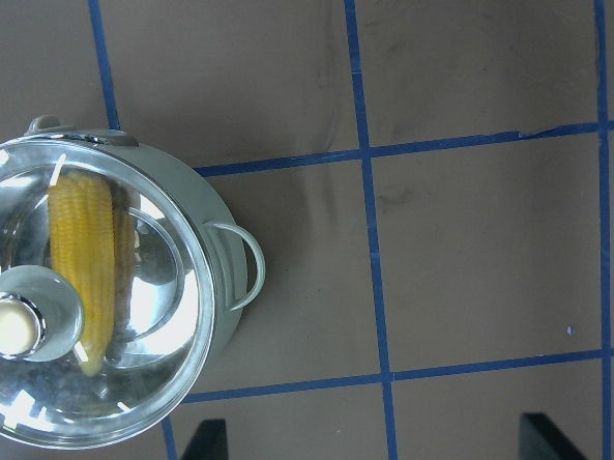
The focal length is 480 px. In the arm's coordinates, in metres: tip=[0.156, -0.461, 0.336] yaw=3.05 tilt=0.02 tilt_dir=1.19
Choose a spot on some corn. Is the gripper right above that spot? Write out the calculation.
Corn: pixel (79, 199)
Where the gripper would land: (348, 267)
Offset right in the picture ≈ -0.220 m
Offset up in the picture ≈ 0.076 m
Picture right, in the arm's axes = (cos(yaw), sin(yaw)) = (cos(3.05), sin(3.05)) = (-0.996, 0.091)
Picture up, in the arm's axes = (-sin(yaw), cos(yaw)) = (-0.091, -0.996)
Move = offset right × picture right + offset up × picture up = -0.220 × (-0.996, 0.091) + 0.076 × (-0.091, -0.996) = (0.212, -0.096) m
New position = tip + move = (0.156, -0.461) + (0.212, -0.096) = (0.368, -0.557) m
Length of the move = √(0.212² + (-0.096)²) = 0.233 m
Lined up (within 0.02 m)? 0.233 ≥ 0.02, so no
